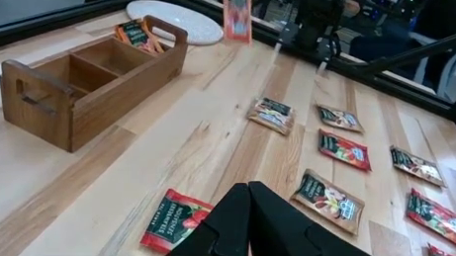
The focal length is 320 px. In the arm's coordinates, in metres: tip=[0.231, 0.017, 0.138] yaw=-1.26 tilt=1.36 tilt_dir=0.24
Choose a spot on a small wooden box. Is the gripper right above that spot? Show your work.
Small wooden box: pixel (70, 94)
Spot straight below the gripper: below the image
Offset right in the image ≈ -0.118 m
Offset up in the image ≈ 0.164 m
Image right, in the arm's axes = (cos(yaw), sin(yaw)) = (cos(-1.26), sin(-1.26)) = (0.306, -0.952)
Image up, in the arm's axes = (-sin(yaw), cos(yaw)) = (0.952, 0.306)
Move = offset right · image right + offset up · image up = -0.118 · (0.306, -0.952) + 0.164 · (0.952, 0.306) = (0.120, 0.163) m
New position = tip + move = (0.231, 0.017) + (0.120, 0.163) = (0.351, 0.180) m
Length of the move = √(0.120² + 0.163²) = 0.202 m
Lined up (within 0.02 m)? 0.202 ≥ 0.02, so no
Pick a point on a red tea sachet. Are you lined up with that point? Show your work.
Red tea sachet: pixel (448, 223)
Spot straight below the gripper: below the image
Offset right in the image ≈ 0.317 m
Offset up in the image ≈ 0.186 m
Image right, in the arm's axes = (cos(yaw), sin(yaw)) = (cos(-1.26), sin(-1.26)) = (0.306, -0.952)
Image up, in the arm's axes = (-sin(yaw), cos(yaw)) = (0.952, 0.306)
Move = offset right · image right + offset up · image up = 0.317 · (0.306, -0.952) + 0.186 · (0.952, 0.306) = (0.274, -0.245) m
New position = tip + move = (0.231, 0.017) + (0.274, -0.245) = (0.505, -0.228) m
Length of the move = √(0.274² + (-0.245)²) = 0.368 m
Lined up (within 0.02 m)? 0.368 ≥ 0.02, so no
